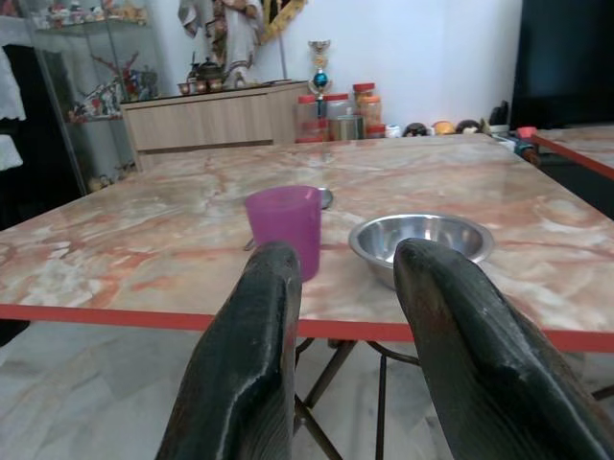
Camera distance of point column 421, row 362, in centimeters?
9.2 cm
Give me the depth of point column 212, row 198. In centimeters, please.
70.7 cm
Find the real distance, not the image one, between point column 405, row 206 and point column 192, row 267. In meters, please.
0.308 m
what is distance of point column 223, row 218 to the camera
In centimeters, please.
59.8 cm
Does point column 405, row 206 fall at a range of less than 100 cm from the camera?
yes
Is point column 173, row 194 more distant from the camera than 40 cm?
yes
